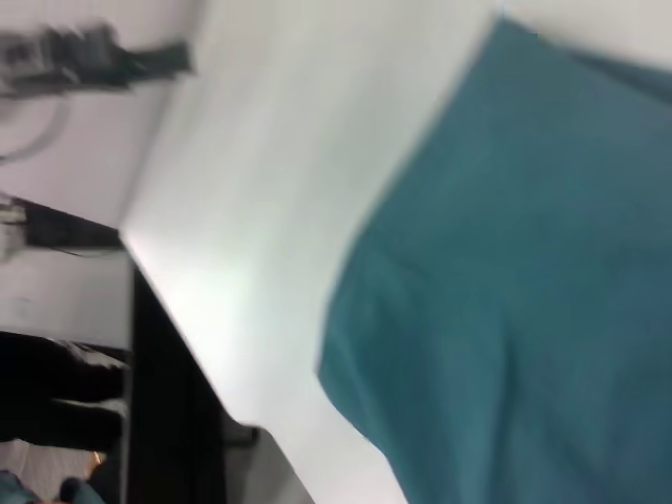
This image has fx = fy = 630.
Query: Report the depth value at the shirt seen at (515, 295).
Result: 337mm
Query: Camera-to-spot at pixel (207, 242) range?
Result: 675mm
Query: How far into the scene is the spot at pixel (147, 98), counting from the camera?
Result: 882mm
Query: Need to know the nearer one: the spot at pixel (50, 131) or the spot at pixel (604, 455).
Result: the spot at pixel (604, 455)
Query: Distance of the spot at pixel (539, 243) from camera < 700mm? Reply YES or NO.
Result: YES
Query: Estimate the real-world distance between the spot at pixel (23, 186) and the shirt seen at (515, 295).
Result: 751mm
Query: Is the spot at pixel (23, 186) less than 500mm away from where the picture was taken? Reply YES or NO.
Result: NO
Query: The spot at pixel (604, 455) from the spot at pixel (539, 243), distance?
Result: 111mm
